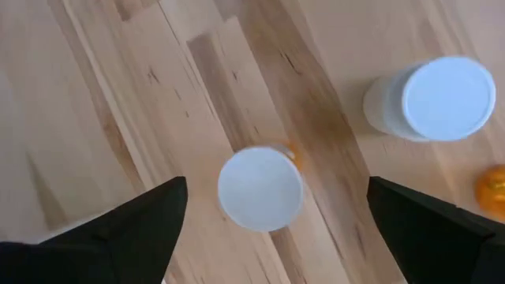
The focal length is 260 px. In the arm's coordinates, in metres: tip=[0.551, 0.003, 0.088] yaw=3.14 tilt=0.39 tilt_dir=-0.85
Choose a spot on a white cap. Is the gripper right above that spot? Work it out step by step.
White cap: at (259, 188)
Going straight down, the gripper lands at: (287, 176)
Error right in the picture ≈ -0.014 m
Error up in the picture ≈ -0.006 m
Picture right, in the arm's axes = (cos(yaw), sin(yaw)) = (cos(3.14), sin(3.14)) = (-1.000, 0.002)
Picture up, in the arm's axes = (-sin(yaw), cos(yaw)) = (-0.002, -1.000)
Move = error right × picture right + error up × picture up = -0.014 × (-1.000, 0.002) + (-0.006) × (-0.002, -1.000) = (0.014, 0.006) m
Goal = tip + move = (0.551, 0.003) + (0.014, 0.006) = (0.565, 0.009) m
Length of the move = √(0.014² + 0.006²) = 0.015 m
Lined up (within 0.02 m)? 0.015 < 0.02, so yes
